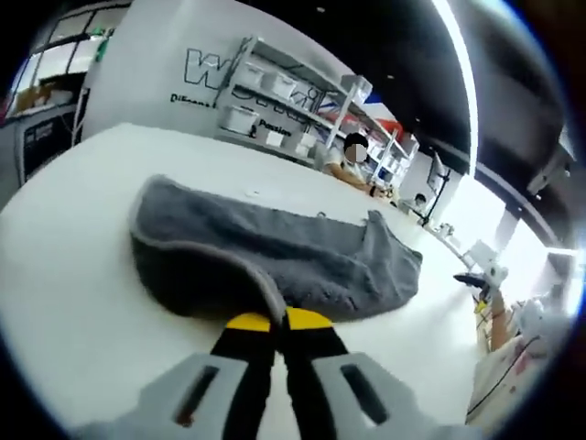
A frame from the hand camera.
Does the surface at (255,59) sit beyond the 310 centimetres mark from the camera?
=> No.
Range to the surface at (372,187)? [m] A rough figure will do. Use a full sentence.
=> Seen from the camera, the surface at (372,187) lies at a depth of 1.38 metres.
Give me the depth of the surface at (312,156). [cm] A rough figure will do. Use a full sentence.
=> In camera coordinates, the surface at (312,156) has a depth of 262 centimetres.
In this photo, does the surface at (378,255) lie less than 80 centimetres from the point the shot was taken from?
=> Yes.
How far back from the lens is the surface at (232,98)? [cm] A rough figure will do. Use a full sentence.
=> From the viewpoint of this photo, the surface at (232,98) is 216 centimetres away.
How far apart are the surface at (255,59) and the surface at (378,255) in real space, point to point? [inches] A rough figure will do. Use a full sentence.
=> From the surface at (255,59) to the surface at (378,255) it is 110 inches.
